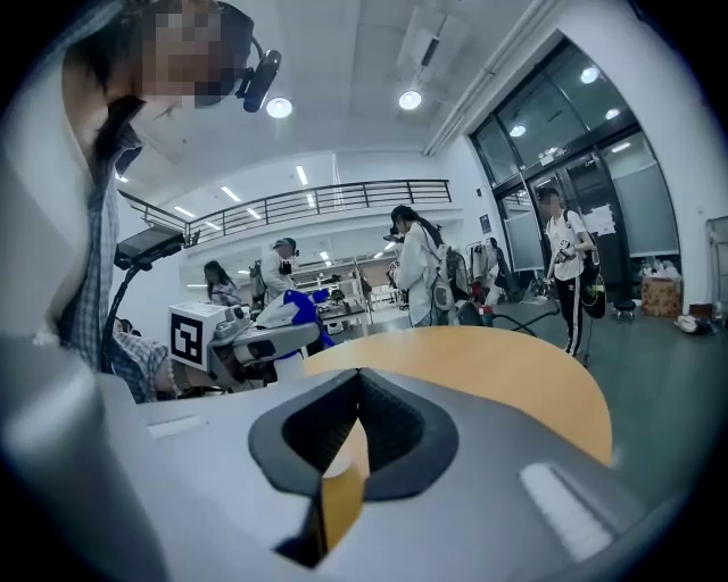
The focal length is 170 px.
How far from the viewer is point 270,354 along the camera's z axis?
16.0cm

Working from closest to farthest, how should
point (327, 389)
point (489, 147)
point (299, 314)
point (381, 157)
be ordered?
point (327, 389)
point (299, 314)
point (489, 147)
point (381, 157)

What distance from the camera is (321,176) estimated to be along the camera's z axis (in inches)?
133.50

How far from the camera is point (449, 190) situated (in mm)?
3346

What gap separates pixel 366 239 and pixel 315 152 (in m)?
2.150

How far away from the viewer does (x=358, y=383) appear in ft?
0.308

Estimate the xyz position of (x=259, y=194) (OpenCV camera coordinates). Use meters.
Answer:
(-2.489, -2.183, 3.383)

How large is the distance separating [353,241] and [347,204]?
835 millimetres

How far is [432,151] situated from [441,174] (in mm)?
583

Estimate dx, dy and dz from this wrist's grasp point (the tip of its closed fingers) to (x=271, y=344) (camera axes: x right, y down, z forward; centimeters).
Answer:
(-9.1, 0.6, 5.5)

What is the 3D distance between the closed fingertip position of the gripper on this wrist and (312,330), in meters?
0.096

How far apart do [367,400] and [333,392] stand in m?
0.022

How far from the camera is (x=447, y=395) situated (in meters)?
0.067

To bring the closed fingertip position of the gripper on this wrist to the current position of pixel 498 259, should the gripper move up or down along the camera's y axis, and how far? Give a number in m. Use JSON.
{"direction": "up", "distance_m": 0.540}

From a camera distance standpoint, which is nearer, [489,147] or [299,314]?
[299,314]

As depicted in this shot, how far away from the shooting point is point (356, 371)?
0.096 meters

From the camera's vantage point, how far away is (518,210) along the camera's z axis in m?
2.256

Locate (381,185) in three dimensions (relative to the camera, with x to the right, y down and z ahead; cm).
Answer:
(31.6, -208.9, 321.8)

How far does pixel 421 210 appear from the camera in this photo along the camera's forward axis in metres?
3.171

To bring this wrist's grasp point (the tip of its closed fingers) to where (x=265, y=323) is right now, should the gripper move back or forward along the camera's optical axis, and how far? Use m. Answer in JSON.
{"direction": "forward", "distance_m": 0.084}

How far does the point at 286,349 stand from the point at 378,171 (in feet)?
13.004

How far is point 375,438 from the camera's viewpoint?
79mm

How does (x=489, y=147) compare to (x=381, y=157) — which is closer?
(x=489, y=147)

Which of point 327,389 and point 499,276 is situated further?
point 499,276

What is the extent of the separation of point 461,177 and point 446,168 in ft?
1.720

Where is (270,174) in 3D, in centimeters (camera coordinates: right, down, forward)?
(-206.6, -244.6, 303.8)

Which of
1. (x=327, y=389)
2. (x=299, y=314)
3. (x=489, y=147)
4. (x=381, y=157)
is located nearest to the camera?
(x=327, y=389)
